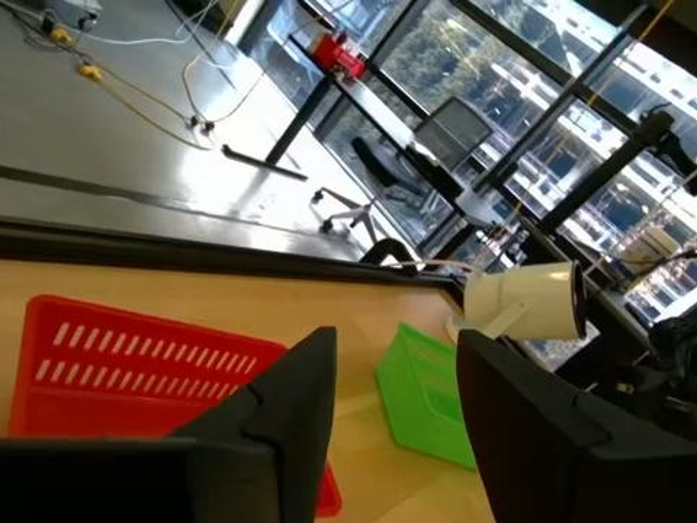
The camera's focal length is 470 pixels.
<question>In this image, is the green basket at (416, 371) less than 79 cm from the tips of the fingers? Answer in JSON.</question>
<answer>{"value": true}</answer>
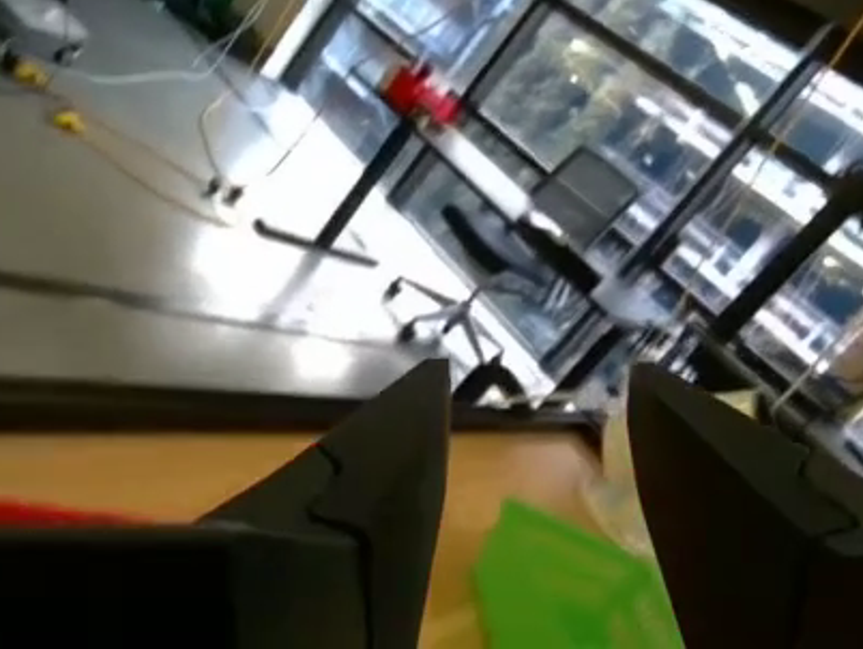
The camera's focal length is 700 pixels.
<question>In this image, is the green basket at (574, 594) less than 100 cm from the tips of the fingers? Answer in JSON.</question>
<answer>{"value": true}</answer>
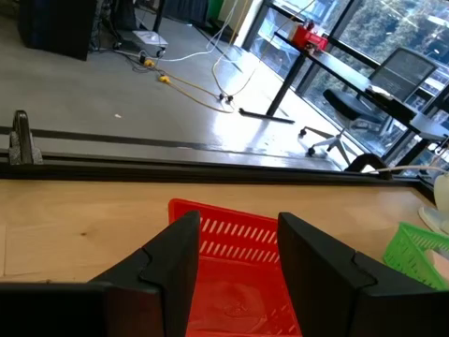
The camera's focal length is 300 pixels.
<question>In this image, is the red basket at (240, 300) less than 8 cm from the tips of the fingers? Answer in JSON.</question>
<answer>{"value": false}</answer>
